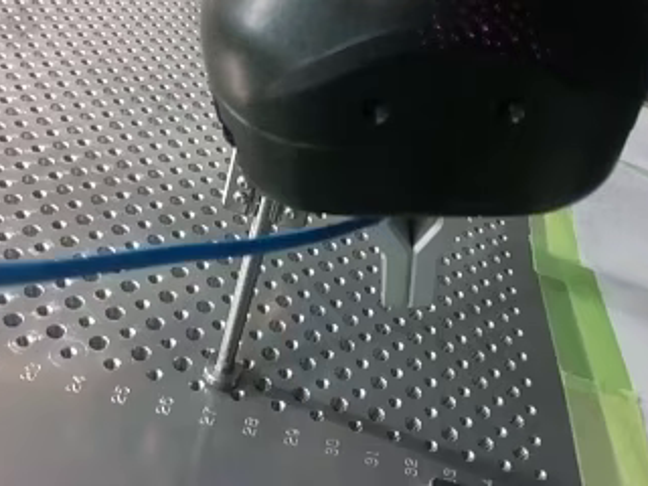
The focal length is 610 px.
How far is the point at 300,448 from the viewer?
0.286 m

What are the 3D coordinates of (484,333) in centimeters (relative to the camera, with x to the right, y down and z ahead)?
(10.1, 5.6, 37.8)

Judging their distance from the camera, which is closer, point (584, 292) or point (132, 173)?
point (132, 173)

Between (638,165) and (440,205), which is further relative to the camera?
(638,165)

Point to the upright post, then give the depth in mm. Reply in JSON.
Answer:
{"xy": [241, 298], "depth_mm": 267}

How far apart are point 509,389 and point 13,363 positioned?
0.257 metres

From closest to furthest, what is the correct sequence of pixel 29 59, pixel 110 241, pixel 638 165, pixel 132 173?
pixel 110 241, pixel 132 173, pixel 29 59, pixel 638 165

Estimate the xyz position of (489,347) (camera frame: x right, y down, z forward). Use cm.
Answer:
(10.2, 6.4, 37.3)

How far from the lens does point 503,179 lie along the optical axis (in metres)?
0.087

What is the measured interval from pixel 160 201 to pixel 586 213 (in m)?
0.363

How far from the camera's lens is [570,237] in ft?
1.610

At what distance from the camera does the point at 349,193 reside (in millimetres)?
90

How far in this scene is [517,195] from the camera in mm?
89

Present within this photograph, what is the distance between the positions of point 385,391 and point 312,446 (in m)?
0.054

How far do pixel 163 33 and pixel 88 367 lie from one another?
1.193 ft

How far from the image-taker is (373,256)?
1.326 ft

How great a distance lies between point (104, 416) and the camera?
27.4 centimetres

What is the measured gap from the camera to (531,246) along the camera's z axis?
18.35 inches
